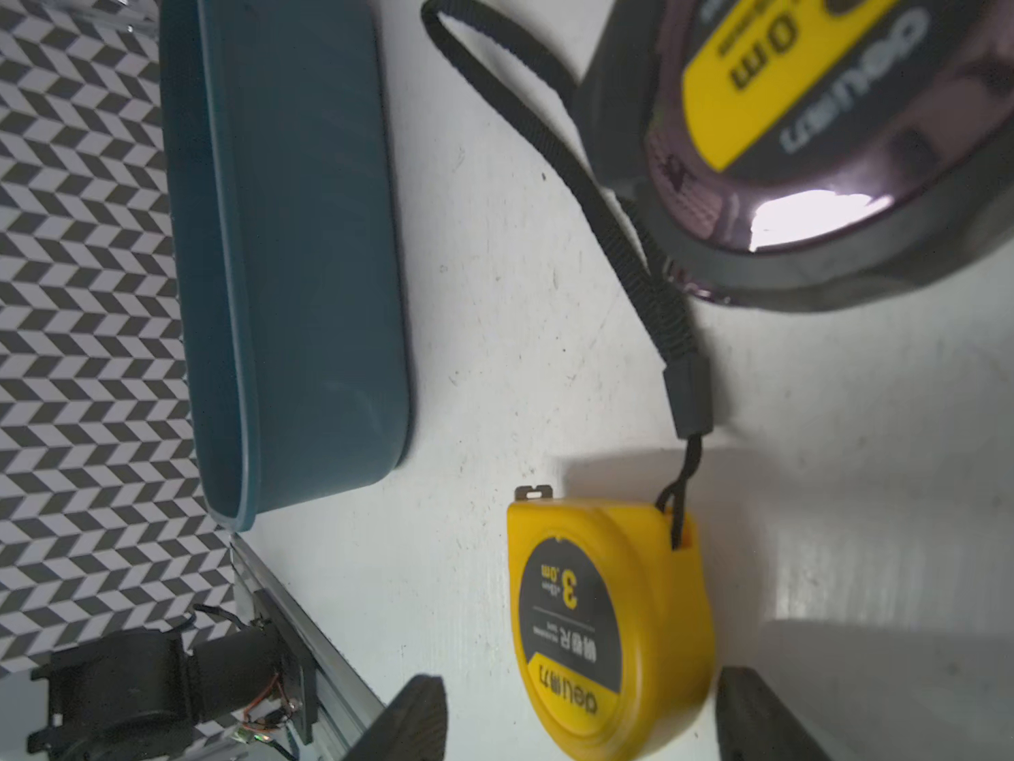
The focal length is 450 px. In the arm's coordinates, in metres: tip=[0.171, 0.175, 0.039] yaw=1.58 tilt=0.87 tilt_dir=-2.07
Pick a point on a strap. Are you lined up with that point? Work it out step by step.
Strap: pixel (656, 299)
Going straight down, the gripper lands at: (561, 678)
Error right in the picture ~ 0.009 m
Error up in the picture ~ 0.075 m
Picture right, in the arm's axes = (cos(yaw), sin(yaw)) = (cos(1.58), sin(1.58)) = (-0.009, 1.000)
Picture up, in the arm's axes = (-sin(yaw), cos(yaw)) = (-1.000, -0.009)
Move = error right * picture right + error up * picture up = 0.009 * (-0.009, 1.000) + 0.075 * (-1.000, -0.009) = (-0.075, 0.008) m
New position = tip + move = (0.171, 0.175) + (-0.075, 0.008) = (0.096, 0.183) m
Length of the move = sqrt((-0.075)**2 + 0.008**2) = 0.075 m
Lined up (within 0.02 m)? 0.075 >= 0.02, so no
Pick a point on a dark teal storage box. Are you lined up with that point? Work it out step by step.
Dark teal storage box: pixel (270, 80)
Going straight down, the gripper lands at: (561, 678)
Error right in the picture ~ -0.119 m
Error up in the picture ~ 0.153 m
Picture right, in the arm's axes = (cos(yaw), sin(yaw)) = (cos(1.58), sin(1.58)) = (-0.009, 1.000)
Picture up, in the arm's axes = (-sin(yaw), cos(yaw)) = (-1.000, -0.009)
Move = error right * picture right + error up * picture up = -0.119 * (-0.009, 1.000) + 0.153 * (-1.000, -0.009) = (-0.152, -0.120) m
New position = tip + move = (0.171, 0.175) + (-0.152, -0.120) = (0.019, 0.055) m
Length of the move = sqrt((-0.152)**2 + (-0.120)**2) = 0.194 m
Lined up (within 0.02 m)? 0.194 >= 0.02, so no
